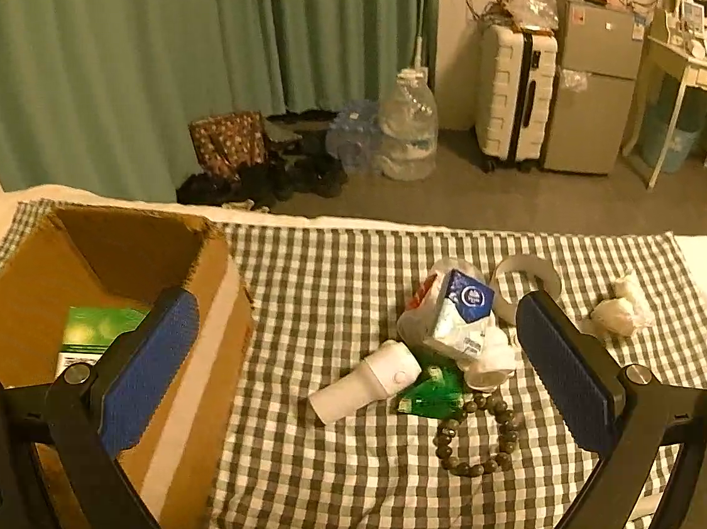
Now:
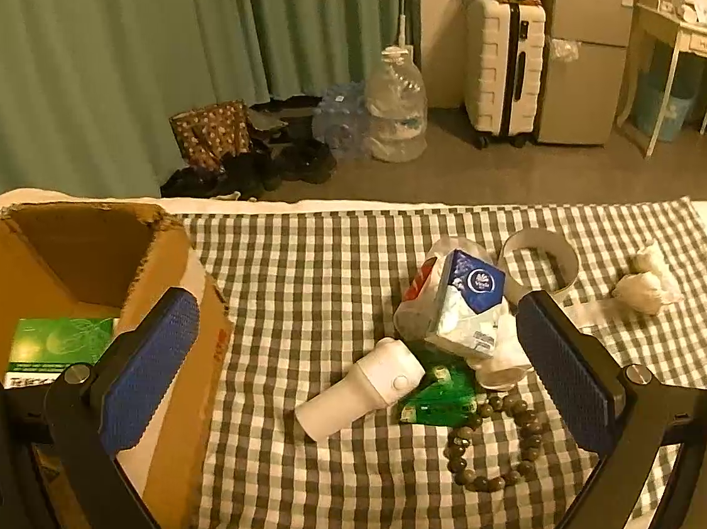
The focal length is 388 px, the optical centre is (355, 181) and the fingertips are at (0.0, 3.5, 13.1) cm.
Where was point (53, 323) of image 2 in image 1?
[103, 312]
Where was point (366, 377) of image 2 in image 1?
[372, 371]
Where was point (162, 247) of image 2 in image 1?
[209, 253]
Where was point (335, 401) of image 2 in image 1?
[344, 390]
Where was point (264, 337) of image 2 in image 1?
[283, 335]
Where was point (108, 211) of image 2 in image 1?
[158, 219]
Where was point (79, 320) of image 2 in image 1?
[129, 311]
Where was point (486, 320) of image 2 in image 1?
[475, 329]
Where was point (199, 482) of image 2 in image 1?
[219, 459]
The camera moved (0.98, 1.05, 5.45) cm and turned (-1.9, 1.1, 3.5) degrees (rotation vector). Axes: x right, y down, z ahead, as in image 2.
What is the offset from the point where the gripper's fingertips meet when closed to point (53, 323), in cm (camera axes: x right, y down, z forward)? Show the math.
Match in image 1: (103, 312)
Lens distortion: too large to triangulate
Depth: about 19.0 cm
Right of the camera: about -20.6 cm
Down from the camera: about 9.6 cm
Offset = (right, down, depth) - fingertips = (-20.6, 9.6, 19.0) - (0.0, 3.5, 13.1) = (-20.6, 6.1, 5.9) cm
Between the fingers? no
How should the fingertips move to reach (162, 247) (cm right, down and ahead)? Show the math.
Match in image 1: (209, 253)
Lens distortion: too large to triangulate
Depth: about 21.9 cm
Right of the camera: about -12.1 cm
Down from the camera: about 4.1 cm
Offset = (right, down, depth) - fingertips = (-12.1, 4.1, 21.9) - (0.0, 3.5, 13.1) = (-12.1, 0.6, 8.8) cm
Between the fingers? no
